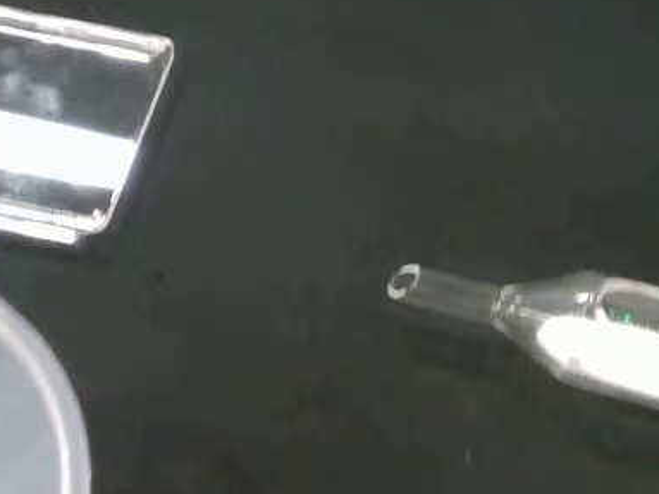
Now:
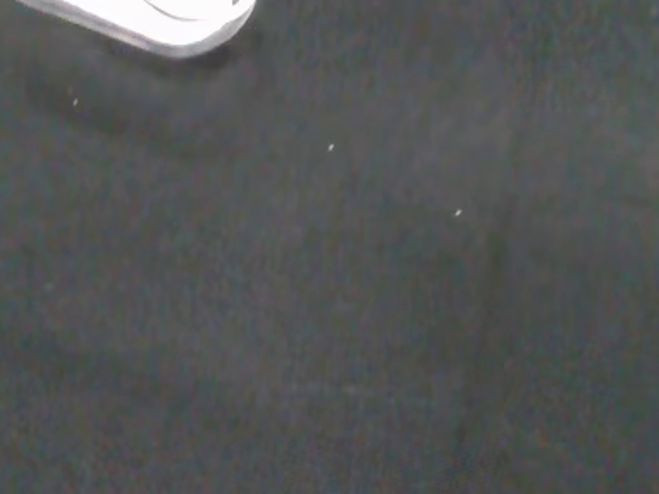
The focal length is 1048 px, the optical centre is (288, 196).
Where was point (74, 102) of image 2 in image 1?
[609, 446]
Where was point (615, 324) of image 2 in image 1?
out of view
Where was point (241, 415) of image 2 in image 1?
out of view
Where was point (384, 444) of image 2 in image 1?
out of view
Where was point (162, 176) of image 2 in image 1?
out of view
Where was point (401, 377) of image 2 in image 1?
out of view
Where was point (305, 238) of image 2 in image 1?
out of view
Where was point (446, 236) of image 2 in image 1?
out of view
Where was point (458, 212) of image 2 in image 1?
out of view
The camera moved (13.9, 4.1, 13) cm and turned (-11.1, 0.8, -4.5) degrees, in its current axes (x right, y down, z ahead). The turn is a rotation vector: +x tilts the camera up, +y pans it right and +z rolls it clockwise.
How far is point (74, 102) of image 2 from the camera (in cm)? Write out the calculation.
Match in image 1: (609, 446)
Lens distortion: small
Corrected for the turn = (609, 446) rotated by (11.1, -0.8, 4.5) degrees = (572, 261)
Shift in x = 572 - 74 = 498 px
Pixels from centre = 572 - 288 = 284 px
Depth = (focal length * move right - pixels from centre * move ahead) / shift = (1048 * 13.9 - 284 * 13) / 498 = (14567.2 - 3692) / 498 = 10875.2 / 498 = 21.8 cm
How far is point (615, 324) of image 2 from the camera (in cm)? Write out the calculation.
Match in image 1: out of view, so can't triangulate
Estimated depth: about 21.0 cm
